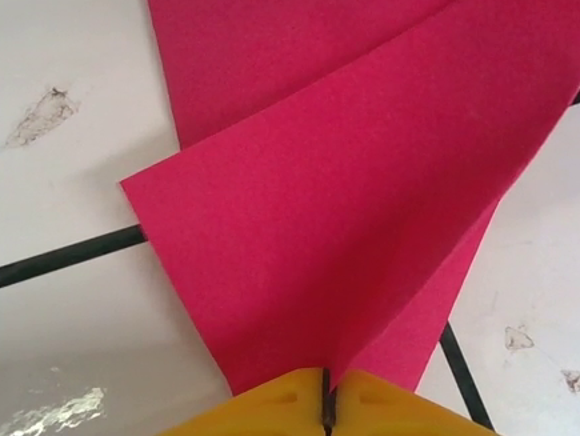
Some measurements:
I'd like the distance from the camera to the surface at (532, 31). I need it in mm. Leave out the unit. 133
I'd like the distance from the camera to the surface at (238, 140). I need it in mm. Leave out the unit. 115
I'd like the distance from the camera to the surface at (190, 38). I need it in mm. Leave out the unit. 121
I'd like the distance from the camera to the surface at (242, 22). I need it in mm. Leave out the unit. 124
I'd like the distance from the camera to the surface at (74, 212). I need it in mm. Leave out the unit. 107
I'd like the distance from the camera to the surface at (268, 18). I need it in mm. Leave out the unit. 125
